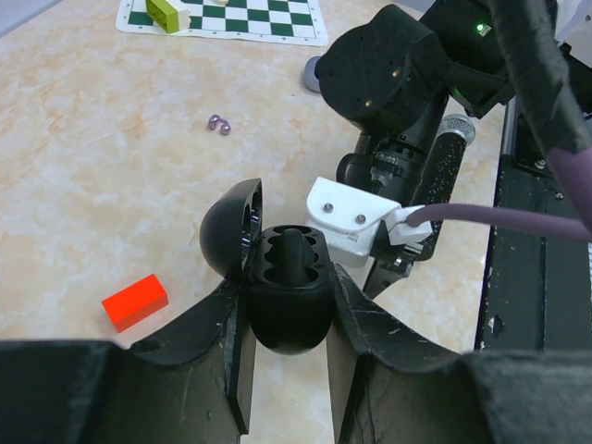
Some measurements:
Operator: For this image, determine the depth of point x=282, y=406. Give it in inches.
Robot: 13.4 inches
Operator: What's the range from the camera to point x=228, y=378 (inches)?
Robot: 3.0 inches
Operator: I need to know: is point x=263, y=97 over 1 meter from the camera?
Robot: no
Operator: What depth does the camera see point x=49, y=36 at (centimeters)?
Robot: 56.2 centimeters
